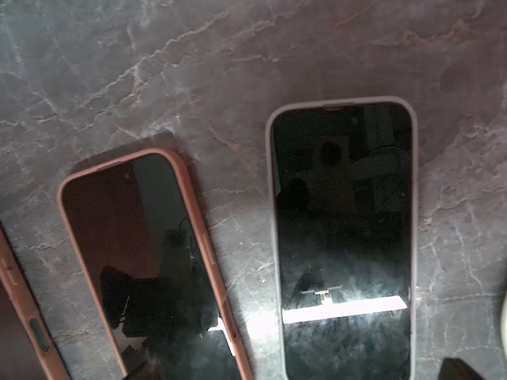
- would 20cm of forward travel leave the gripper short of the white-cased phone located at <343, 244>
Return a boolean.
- False
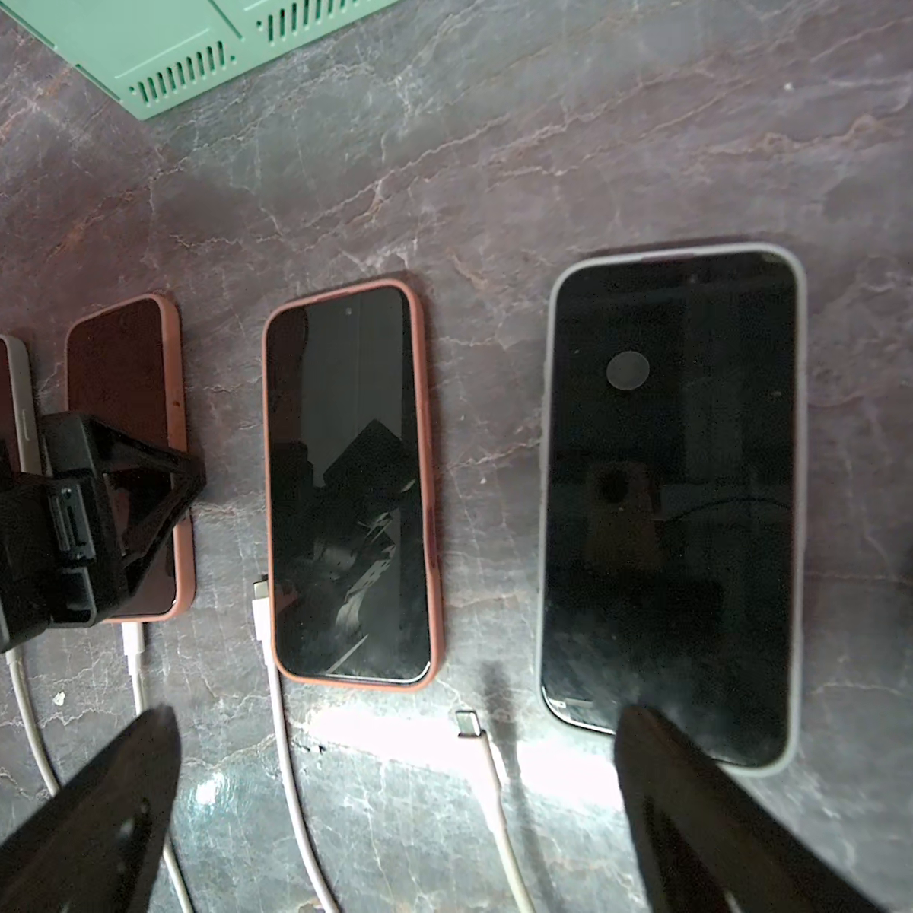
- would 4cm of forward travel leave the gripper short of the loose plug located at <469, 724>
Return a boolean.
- True
